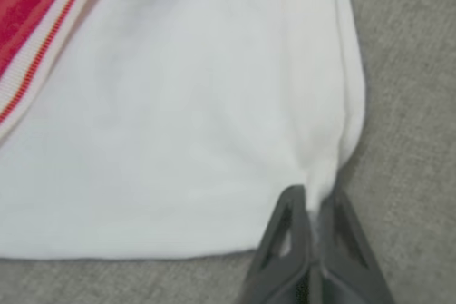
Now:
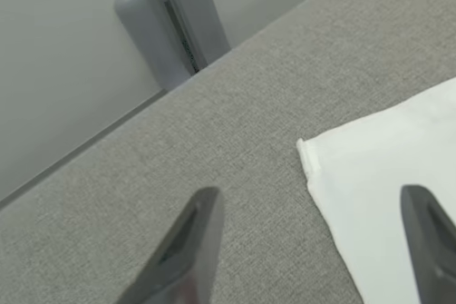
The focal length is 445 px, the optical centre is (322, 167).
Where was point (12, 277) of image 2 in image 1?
out of view
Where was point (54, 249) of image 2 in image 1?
out of view
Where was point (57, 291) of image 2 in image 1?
out of view
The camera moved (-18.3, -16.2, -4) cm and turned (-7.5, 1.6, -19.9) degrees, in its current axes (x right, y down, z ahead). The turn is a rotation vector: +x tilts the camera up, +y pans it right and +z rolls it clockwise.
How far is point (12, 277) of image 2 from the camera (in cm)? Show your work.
Match in image 1: out of view, so can't triangulate
Depth ≈ 21.1 cm
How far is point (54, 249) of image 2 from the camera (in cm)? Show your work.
Match in image 1: out of view, so can't triangulate
Depth ≈ 21.7 cm
